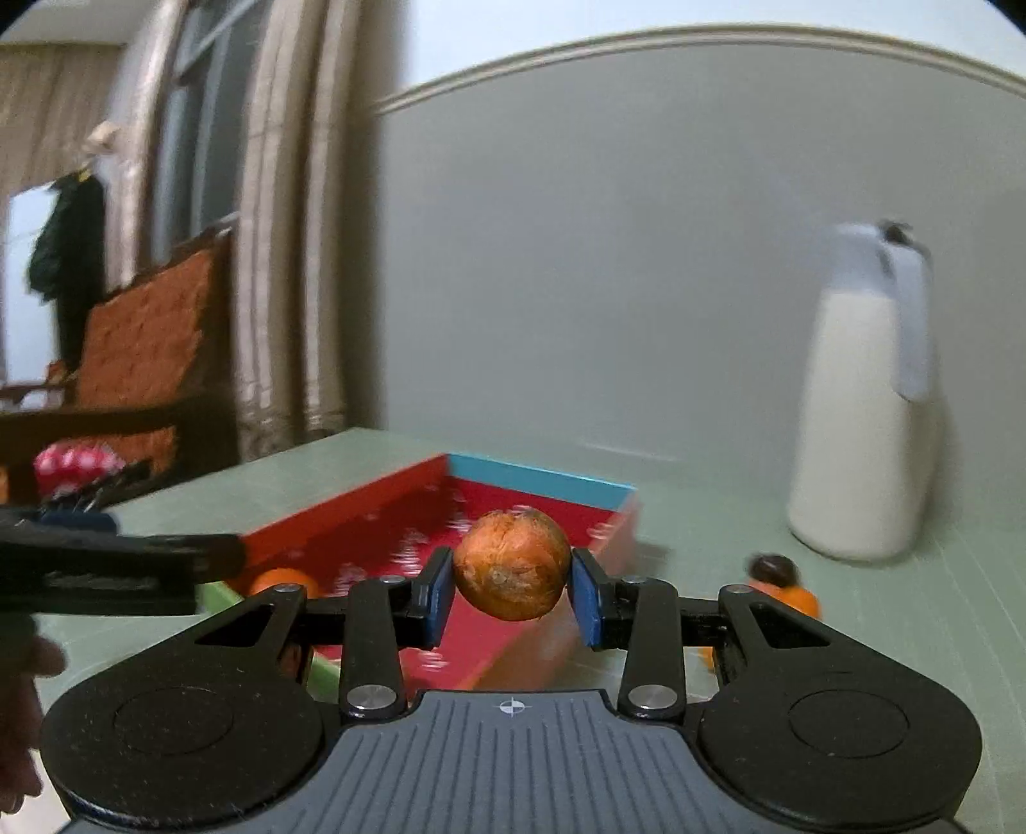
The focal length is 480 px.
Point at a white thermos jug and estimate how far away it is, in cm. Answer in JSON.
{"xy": [871, 415], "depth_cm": 27.8}
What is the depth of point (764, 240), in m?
0.425
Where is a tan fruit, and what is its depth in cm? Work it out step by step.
Position in the image: (511, 566)
Edges: (511, 512), (511, 620)
Size in pixels = 620 - 512 = 108 px
Actual size ≈ 2.8 cm
Depth = focal length × actual size / size in pixels = 480 × 2.8 / 108 = 12.4 cm
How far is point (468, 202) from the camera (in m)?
0.599
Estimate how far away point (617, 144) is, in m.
0.479
